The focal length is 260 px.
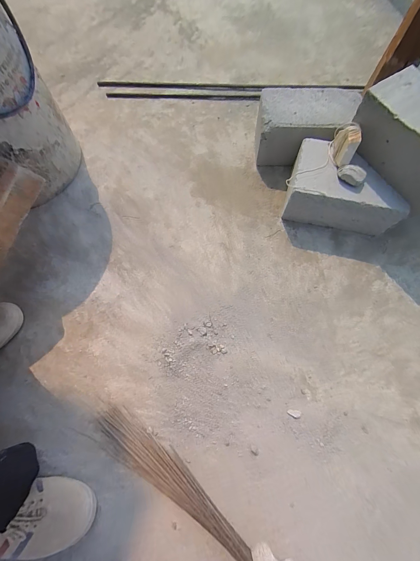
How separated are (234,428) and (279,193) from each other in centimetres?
47.5

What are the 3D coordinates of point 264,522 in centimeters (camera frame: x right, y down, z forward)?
(8.5, 37.2, 40.0)

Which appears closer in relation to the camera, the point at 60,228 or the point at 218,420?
the point at 218,420

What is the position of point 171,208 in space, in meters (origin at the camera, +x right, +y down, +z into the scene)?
(-0.085, -0.159, 0.575)

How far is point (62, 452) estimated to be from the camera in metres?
0.43

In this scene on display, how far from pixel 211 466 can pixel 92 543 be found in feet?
0.68

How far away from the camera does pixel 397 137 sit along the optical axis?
395 mm

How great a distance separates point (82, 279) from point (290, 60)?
77.5 cm

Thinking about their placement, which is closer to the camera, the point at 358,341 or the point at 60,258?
the point at 358,341

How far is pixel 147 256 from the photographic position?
1.806 feet

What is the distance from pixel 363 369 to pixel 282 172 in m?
0.44

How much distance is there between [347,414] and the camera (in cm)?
44.7

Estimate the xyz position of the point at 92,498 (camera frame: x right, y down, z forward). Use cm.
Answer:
(-18.3, 33.9, 40.4)

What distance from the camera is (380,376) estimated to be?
1.524 ft

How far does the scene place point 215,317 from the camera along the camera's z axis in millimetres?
497

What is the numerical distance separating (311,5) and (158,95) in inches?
21.40

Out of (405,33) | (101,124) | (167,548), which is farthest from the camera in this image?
(101,124)

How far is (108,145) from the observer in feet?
2.12

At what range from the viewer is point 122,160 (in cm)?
63.1

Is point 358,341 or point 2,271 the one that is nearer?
point 358,341

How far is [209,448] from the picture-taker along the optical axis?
0.43 meters

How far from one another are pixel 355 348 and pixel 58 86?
0.98 meters

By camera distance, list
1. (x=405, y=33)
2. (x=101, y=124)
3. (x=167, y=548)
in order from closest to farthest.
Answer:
(x=167, y=548) → (x=405, y=33) → (x=101, y=124)
